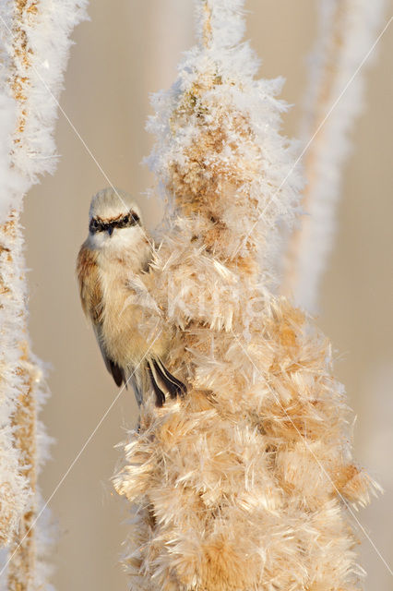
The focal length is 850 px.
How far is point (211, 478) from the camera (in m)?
0.284
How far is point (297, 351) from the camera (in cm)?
30.1
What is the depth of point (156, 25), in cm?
38.6
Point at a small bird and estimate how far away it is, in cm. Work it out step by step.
Position in the image: (125, 297)
Edge pixels: (101, 190), (158, 404)
Apparent size = sqrt((158 - 101)**2 + (404 - 190)**2) = 221 px
True size ~ 9.0 cm
Depth = focal length * true size / apparent size = 850 * 9.0 / 221 = 34.6 cm
